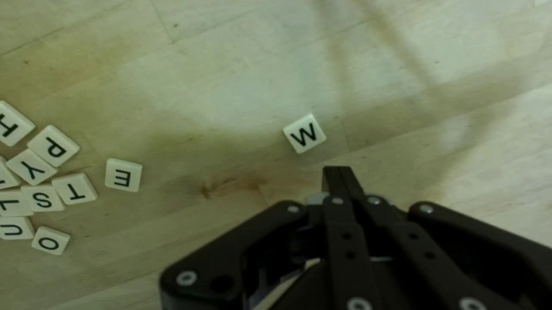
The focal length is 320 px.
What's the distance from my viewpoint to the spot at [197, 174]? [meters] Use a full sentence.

The distance from the camera to the spot at [197, 174] is 0.191 m.

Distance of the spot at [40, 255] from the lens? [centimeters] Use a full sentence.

Seen from the camera, the spot at [40, 255] lies at a depth of 21.5 cm.

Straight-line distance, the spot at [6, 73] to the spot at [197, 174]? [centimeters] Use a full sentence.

In the real scene, the spot at [6, 73] and the spot at [197, 174] are separated by 10.3 cm, point to point.

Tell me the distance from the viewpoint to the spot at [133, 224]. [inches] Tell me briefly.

The spot at [133, 224] sits 8.2 in from the camera.

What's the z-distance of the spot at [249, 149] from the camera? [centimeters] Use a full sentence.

Seen from the camera, the spot at [249, 149] lies at a depth of 18.4 cm.

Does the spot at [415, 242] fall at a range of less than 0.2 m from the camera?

Yes

